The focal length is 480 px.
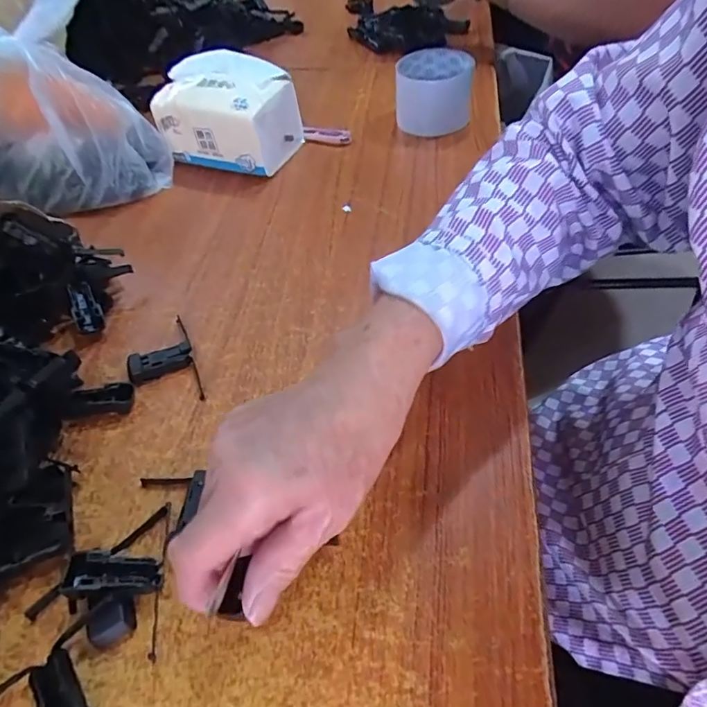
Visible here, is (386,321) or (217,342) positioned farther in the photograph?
(217,342)

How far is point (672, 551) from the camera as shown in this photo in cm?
25.9

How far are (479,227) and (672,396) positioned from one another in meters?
0.148

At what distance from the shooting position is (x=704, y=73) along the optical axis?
217 millimetres

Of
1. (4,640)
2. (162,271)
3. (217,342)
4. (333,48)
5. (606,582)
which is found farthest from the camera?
(333,48)

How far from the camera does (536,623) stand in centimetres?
24.7

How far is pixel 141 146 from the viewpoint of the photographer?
515 mm

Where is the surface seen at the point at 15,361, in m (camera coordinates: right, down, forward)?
(-0.245, 0.006, 0.350)

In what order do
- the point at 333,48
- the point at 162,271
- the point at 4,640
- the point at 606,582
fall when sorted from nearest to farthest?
the point at 4,640 → the point at 606,582 → the point at 162,271 → the point at 333,48

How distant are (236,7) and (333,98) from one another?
288 millimetres

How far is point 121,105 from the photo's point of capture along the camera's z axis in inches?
19.06

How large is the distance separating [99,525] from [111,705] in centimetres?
9.7

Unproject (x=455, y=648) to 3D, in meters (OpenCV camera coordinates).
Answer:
(0.051, 0.148, 0.243)

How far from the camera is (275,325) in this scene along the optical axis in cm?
38.9

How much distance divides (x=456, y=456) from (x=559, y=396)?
0.176 metres

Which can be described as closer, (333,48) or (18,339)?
(18,339)

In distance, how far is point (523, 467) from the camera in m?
0.299

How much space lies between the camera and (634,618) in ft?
0.936

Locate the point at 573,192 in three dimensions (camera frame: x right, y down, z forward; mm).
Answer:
(128, -94, 281)

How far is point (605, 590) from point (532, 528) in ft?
0.278

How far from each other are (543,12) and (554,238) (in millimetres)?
473

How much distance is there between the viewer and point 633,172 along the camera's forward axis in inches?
10.97

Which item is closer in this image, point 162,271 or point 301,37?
point 162,271
